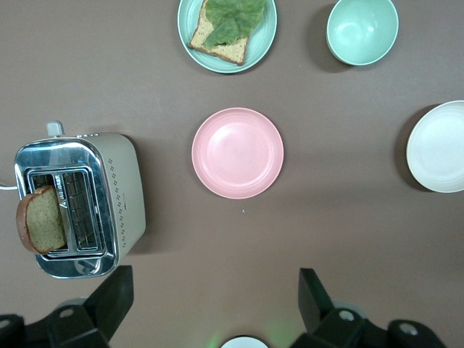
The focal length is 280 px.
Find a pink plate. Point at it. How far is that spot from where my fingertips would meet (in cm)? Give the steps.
Where the fingertips would meet: at (216, 283), depth ≈ 16.4 cm
Pink plate: at (238, 152), depth ≈ 62.7 cm
Forward = object depth − fingertip depth = 62.7 − 16.4 = 46.3 cm
Right of the fingertips ≈ 2.1 cm
Down from the fingertips ≈ -11.7 cm
Straight-line distance = √(forward² + right² + down²) = √(46.3² + 2.1² + (-11.7)²) = 47.8 cm
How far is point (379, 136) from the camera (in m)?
0.615
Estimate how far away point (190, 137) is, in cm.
62.4
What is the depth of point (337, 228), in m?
0.657
